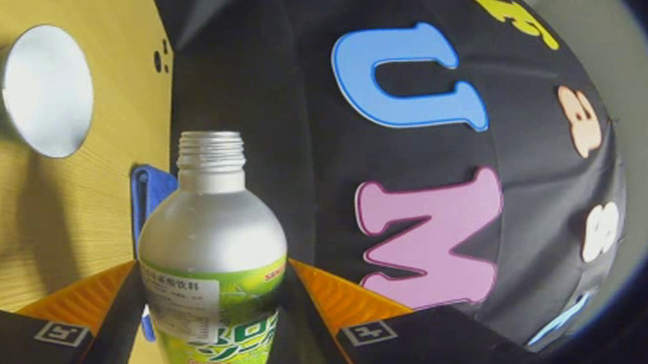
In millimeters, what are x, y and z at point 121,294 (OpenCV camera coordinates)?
(-71, 52, 92)

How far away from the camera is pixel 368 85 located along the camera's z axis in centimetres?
57.2

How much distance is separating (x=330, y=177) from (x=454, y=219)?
0.903 ft

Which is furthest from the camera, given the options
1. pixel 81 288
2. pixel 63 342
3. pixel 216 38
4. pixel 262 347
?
pixel 216 38

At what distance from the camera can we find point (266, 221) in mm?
118

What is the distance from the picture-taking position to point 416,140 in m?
0.593

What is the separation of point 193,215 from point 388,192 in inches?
19.95

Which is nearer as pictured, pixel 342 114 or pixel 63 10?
pixel 63 10

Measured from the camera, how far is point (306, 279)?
0.126 m

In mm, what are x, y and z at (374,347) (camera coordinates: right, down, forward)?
(19, 53, 77)

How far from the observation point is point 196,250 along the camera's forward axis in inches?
3.85

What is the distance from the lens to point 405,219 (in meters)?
0.577

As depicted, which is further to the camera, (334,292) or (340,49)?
(340,49)

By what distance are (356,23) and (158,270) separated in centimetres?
60.6

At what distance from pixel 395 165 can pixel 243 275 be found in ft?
1.691

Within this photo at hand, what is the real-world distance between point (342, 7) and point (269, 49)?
7.15 inches

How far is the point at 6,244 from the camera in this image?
97 mm

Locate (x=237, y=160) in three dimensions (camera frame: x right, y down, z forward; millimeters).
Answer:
(-32, -9, 113)

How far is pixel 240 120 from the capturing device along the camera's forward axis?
0.565 metres

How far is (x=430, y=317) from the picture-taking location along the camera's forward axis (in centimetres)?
9.2

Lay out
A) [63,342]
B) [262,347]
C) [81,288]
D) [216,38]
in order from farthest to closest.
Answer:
1. [216,38]
2. [262,347]
3. [81,288]
4. [63,342]

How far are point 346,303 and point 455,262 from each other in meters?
0.559

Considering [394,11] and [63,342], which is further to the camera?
[394,11]
